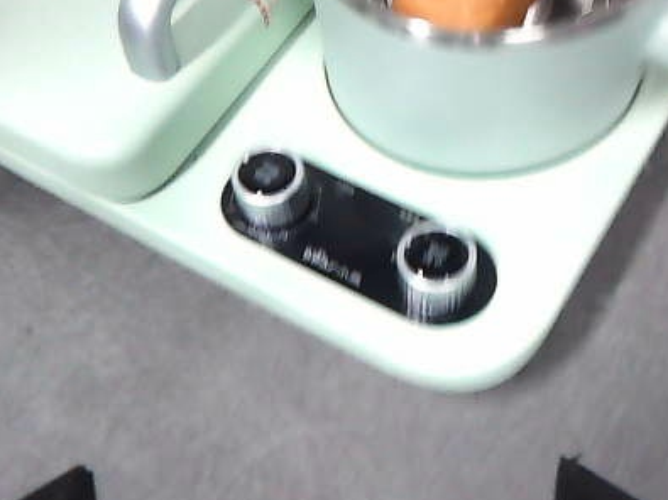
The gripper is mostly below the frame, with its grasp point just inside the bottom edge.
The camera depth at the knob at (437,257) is 12.4 inches.
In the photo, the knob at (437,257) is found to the right of the gripper.
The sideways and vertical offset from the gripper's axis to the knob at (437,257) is 1.8 inches to the right and 0.9 inches down.
